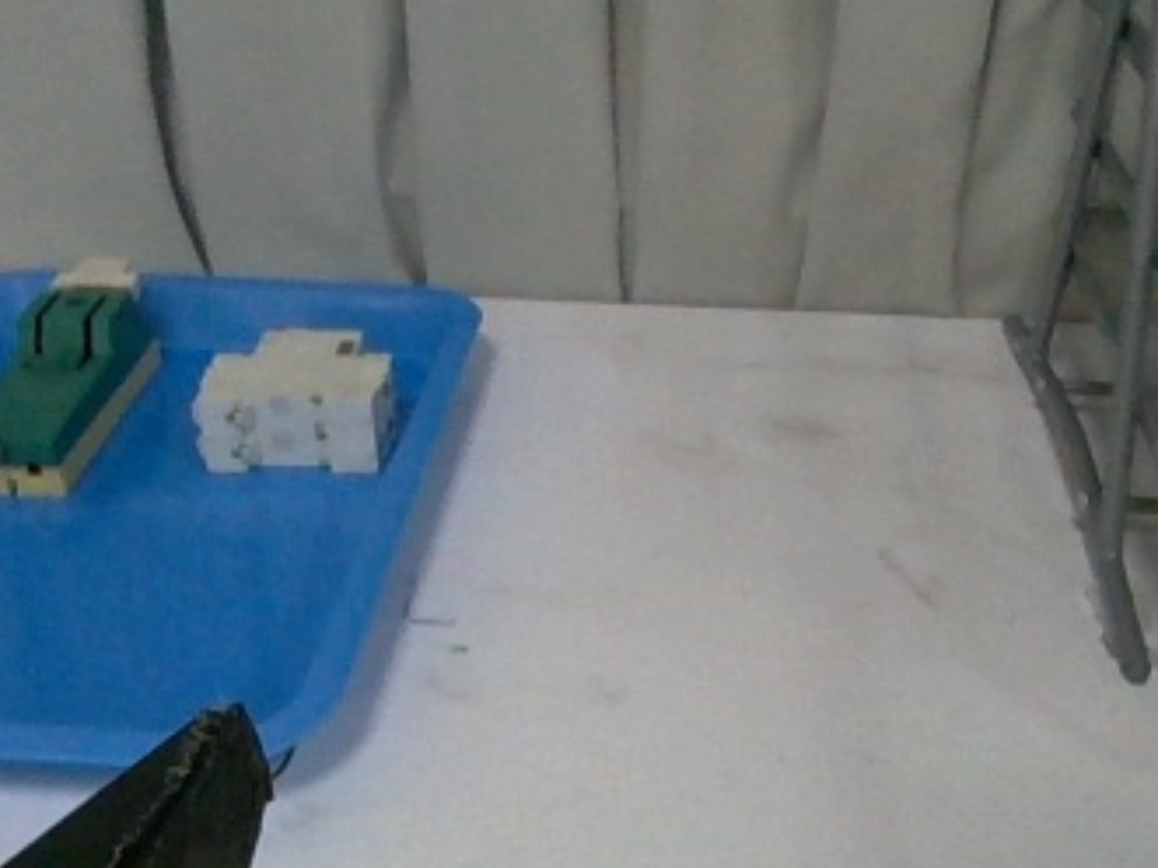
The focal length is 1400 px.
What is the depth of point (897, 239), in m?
0.723
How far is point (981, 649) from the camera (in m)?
0.517
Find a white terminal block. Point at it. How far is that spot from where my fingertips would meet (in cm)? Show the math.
Where the fingertips would meet: pixel (803, 724), depth ~ 10.2 cm
White terminal block: pixel (306, 400), depth ~ 58.9 cm
Ahead = object depth - fingertip depth = 58.9 - 10.2 = 48.7 cm
Right of the fingertips ~ -16.7 cm
Down from the fingertips ~ -3.4 cm
Straight-line distance = sqrt(ahead**2 + right**2 + down**2) = sqrt(48.7**2 + (-16.7)**2 + (-3.4)**2) = 51.6 cm
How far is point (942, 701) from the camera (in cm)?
49.3
